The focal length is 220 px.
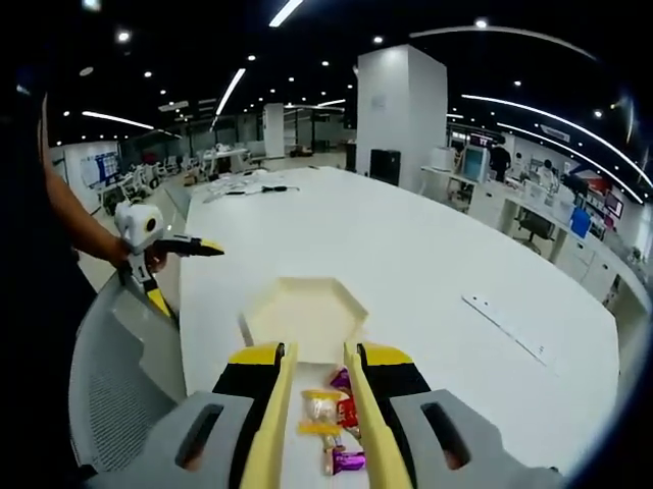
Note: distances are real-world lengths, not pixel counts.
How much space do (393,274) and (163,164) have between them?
742.0cm

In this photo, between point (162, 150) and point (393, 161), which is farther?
point (162, 150)

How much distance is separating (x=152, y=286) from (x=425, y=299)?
1.699 feet

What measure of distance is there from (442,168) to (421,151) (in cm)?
52.6

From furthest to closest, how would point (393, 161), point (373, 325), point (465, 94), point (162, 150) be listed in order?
1. point (162, 150)
2. point (465, 94)
3. point (393, 161)
4. point (373, 325)

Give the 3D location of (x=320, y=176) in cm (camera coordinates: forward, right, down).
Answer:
(147.7, -0.9, -52.0)

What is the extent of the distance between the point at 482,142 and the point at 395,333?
16.906 feet

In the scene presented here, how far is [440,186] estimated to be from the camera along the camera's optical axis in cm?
277.4

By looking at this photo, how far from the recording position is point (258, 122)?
5.54m

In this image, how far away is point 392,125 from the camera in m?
2.48

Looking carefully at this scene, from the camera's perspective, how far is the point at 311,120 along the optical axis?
5.42m

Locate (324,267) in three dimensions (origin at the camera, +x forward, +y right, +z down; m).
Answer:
(0.537, 0.007, 0.044)

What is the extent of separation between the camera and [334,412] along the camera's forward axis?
0.22 meters

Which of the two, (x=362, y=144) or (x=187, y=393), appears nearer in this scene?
(x=187, y=393)

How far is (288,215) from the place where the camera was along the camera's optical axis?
0.83 metres

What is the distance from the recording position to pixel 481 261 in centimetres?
55.5

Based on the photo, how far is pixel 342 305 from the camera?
413mm
